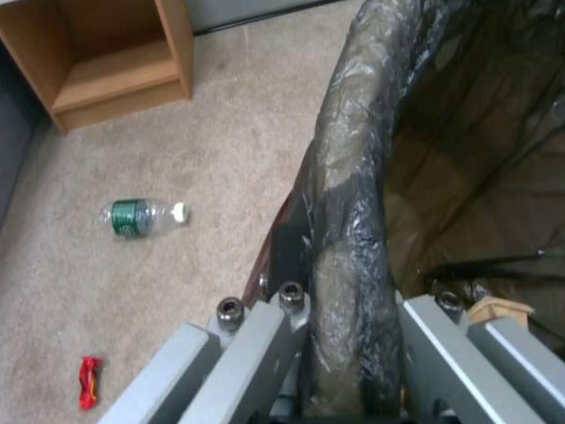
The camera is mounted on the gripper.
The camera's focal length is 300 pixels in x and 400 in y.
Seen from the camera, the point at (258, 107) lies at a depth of 808 millimetres.
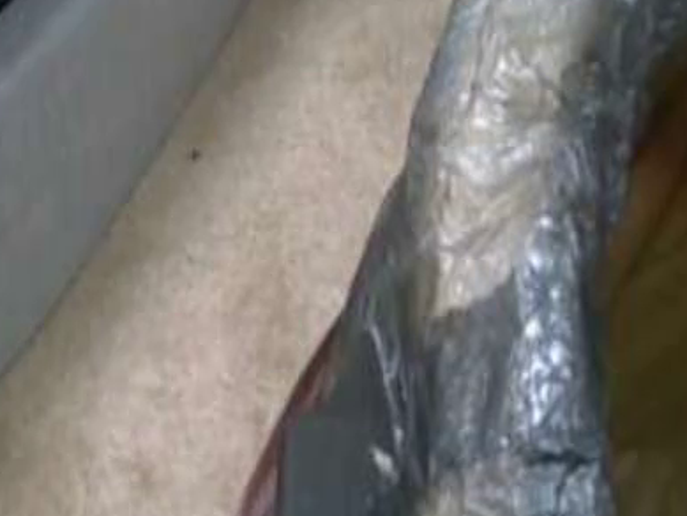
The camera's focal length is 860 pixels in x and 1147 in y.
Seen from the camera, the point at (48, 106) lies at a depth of 640 millimetres.
